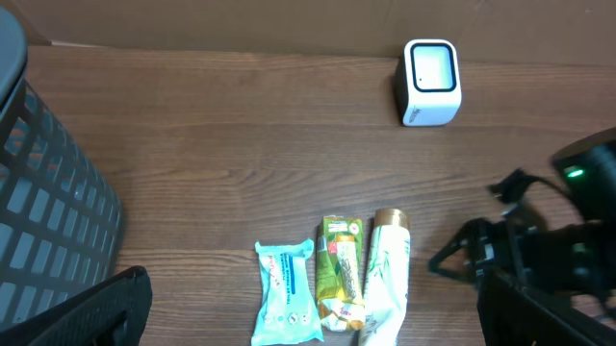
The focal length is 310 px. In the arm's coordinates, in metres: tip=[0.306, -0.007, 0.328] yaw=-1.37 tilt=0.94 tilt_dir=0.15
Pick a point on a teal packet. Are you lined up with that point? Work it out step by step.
Teal packet: at (287, 326)
Spot straight below the gripper: (287, 322)
Gap right in the picture ≈ 0.000 m
Gap up in the picture ≈ -0.004 m
Picture right, in the arm's axes = (cos(yaw), sin(yaw)) = (cos(-1.37), sin(-1.37)) = (0.199, -0.980)
Picture up, in the arm's axes = (-sin(yaw), cos(yaw)) = (0.980, 0.199)
Move = gap right × picture right + gap up × picture up = 0.000 × (0.199, -0.980) + (-0.004) × (0.980, 0.199) = (-0.004, -0.001) m
Target = tip + move = (0.306, -0.007) + (-0.004, -0.001) = (0.302, -0.008) m
Length of the move = √((-0.004)² + (-0.001)²) = 0.004 m
Lined up (within 0.02 m)? 0.004 < 0.02, so yes
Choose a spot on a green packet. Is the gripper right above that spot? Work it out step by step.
Green packet: at (341, 232)
Spot straight below the gripper: (287, 322)
Gap right in the picture ≈ 0.063 m
Gap up in the picture ≈ 0.105 m
Picture right, in the arm's axes = (cos(yaw), sin(yaw)) = (cos(-1.37), sin(-1.37)) = (0.199, -0.980)
Picture up, in the arm's axes = (-sin(yaw), cos(yaw)) = (0.980, 0.199)
Move = gap right × picture right + gap up × picture up = 0.063 × (0.199, -0.980) + 0.105 × (0.980, 0.199) = (0.115, -0.041) m
Target = tip + move = (0.306, -0.007) + (0.115, -0.041) = (0.421, -0.048) m
Length of the move = √(0.115² + (-0.041)²) = 0.122 m
Lined up (within 0.02 m)? 0.122 ≥ 0.02, so no
